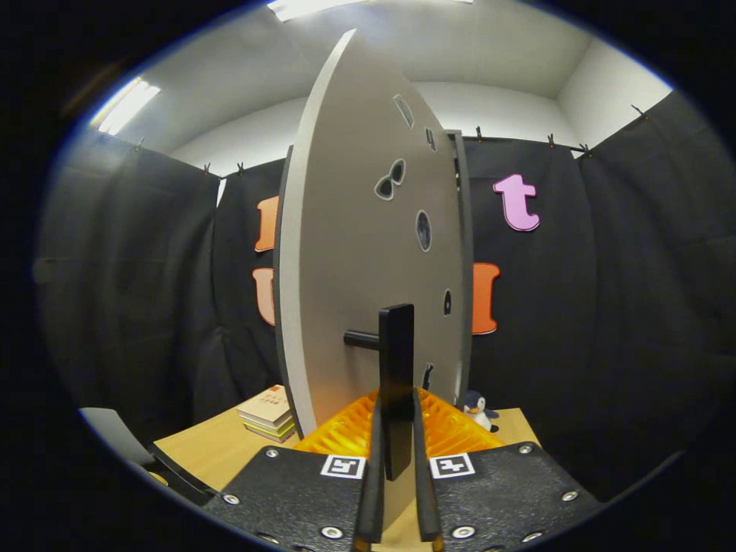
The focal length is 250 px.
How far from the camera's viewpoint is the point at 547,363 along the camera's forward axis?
70.2cm

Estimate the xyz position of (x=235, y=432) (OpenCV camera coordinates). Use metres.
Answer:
(-0.435, 0.543, 0.549)

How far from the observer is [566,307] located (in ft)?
2.296

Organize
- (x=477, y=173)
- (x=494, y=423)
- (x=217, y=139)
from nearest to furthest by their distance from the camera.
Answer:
(x=494, y=423) < (x=477, y=173) < (x=217, y=139)

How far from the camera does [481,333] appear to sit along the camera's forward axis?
81.5 cm

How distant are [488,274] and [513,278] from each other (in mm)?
94

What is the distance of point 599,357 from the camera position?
60.4cm

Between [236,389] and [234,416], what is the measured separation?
1.213 feet

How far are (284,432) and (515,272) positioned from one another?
3.151 feet

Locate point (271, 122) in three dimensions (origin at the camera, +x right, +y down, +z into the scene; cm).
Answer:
(-72.1, -123.7, 134.8)

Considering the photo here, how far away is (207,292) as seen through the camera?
998mm

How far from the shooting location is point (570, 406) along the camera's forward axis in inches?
24.69

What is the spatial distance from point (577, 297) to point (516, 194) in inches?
20.16

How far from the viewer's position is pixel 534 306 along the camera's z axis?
0.750m

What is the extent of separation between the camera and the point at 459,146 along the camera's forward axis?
390 mm

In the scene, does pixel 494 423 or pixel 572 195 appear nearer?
pixel 494 423

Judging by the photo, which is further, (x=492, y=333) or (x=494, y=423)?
(x=492, y=333)
